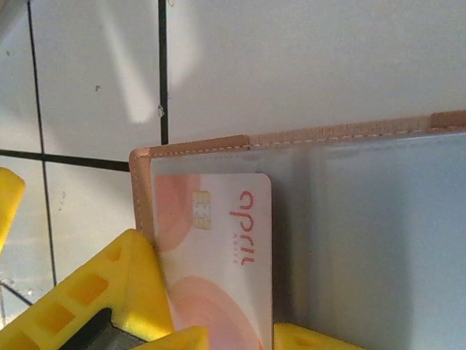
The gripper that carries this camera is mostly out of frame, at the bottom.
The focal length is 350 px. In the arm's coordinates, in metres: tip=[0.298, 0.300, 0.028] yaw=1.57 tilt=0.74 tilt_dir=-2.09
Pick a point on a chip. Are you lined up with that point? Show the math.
Chip: at (202, 211)
Where the gripper would land, going straight down: (246, 338)
Offset right in the image ≈ -0.015 m
Offset up in the image ≈ 0.035 m
Image right, in the arm's axes = (cos(yaw), sin(yaw)) = (cos(1.57), sin(1.57)) = (0.001, 1.000)
Image up, in the arm's axes = (-sin(yaw), cos(yaw)) = (-1.000, 0.001)
Move = offset right × image right + offset up × image up = -0.015 × (0.001, 1.000) + 0.035 × (-1.000, 0.001) = (-0.035, -0.015) m
Target = tip + move = (0.298, 0.300) + (-0.035, -0.015) = (0.263, 0.285) m
Length of the move = √((-0.035)² + (-0.015)²) = 0.038 m
Lined up (within 0.02 m)? 0.038 ≥ 0.02, so no
